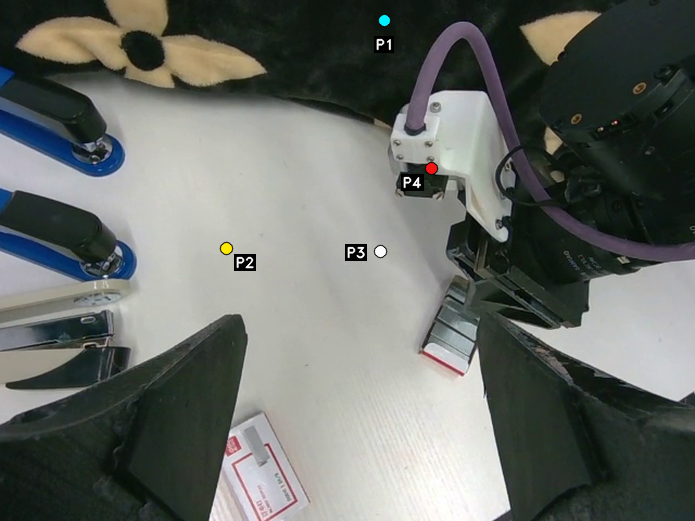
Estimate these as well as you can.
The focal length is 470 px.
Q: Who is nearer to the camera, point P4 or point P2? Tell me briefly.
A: Point P4, it seems.
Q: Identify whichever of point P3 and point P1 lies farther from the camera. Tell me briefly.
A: Point P3, it's more distant.
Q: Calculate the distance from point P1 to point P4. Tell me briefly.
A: Estimated: 0.178 m.
